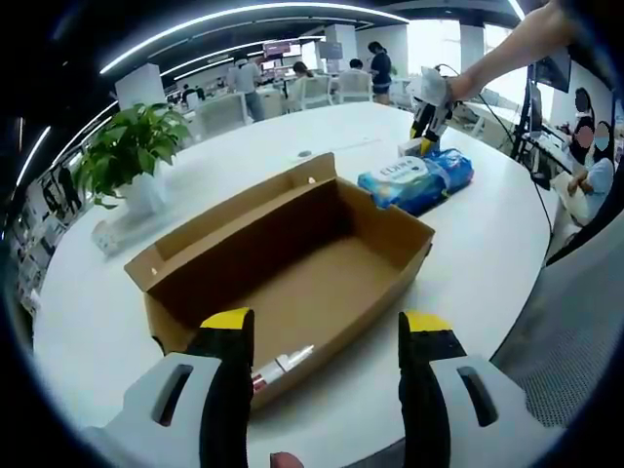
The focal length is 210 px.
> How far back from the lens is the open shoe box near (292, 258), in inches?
I'd say 11.4in.
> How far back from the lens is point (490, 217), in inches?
I'd say 12.2in.
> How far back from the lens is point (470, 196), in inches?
I'd say 14.2in.
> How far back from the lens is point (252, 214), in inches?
I'd say 14.0in.
